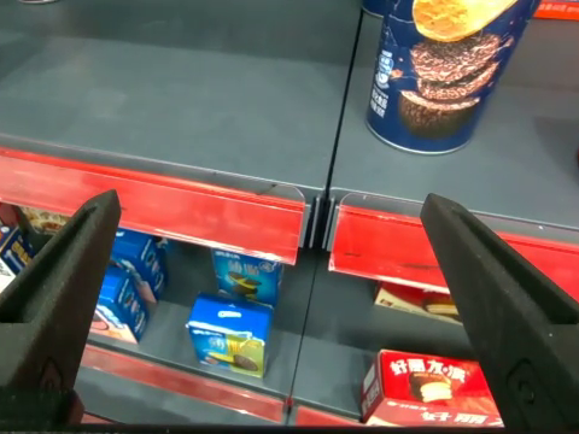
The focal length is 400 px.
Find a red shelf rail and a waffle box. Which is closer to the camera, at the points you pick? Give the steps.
Red shelf rail: pixel (382, 248), depth ≈ 21.5 cm
Waffle box: pixel (229, 323), depth ≈ 45.0 cm
Comparison: 21.5 < 45.0
Answer: red shelf rail
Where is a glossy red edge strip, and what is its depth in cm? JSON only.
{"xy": [205, 389], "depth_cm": 52.7}
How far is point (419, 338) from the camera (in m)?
0.548
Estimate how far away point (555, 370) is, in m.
0.069
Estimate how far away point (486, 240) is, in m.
0.098
